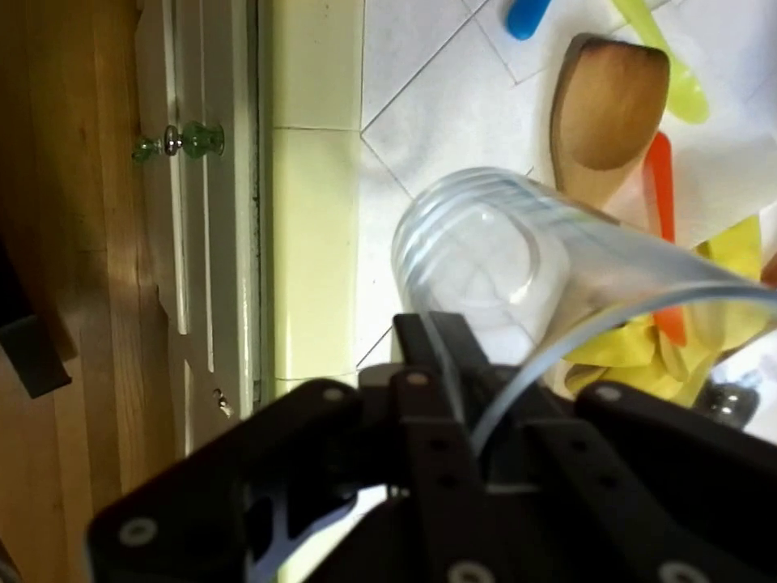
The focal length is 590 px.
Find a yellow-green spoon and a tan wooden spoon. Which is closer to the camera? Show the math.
Yellow-green spoon: pixel (686, 98), depth ≈ 44.0 cm
Tan wooden spoon: pixel (614, 75), depth ≈ 39.9 cm
Depths: 39.9 < 44.0
Answer: tan wooden spoon
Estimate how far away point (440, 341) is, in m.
0.15
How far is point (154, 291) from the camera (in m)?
1.24
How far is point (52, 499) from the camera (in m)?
1.24
